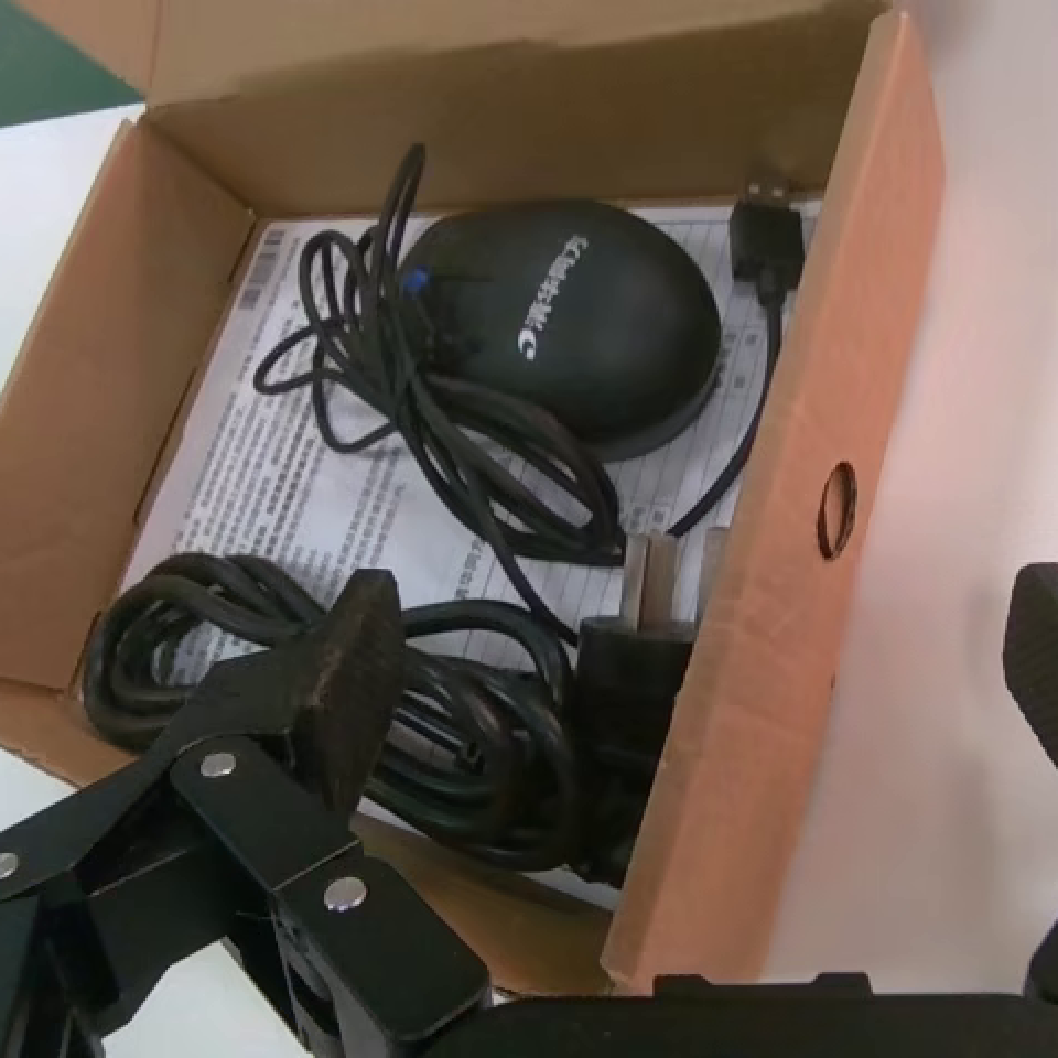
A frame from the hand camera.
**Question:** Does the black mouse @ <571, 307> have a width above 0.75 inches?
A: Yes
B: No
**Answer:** A

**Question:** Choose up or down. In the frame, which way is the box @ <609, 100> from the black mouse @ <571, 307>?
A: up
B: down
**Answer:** A

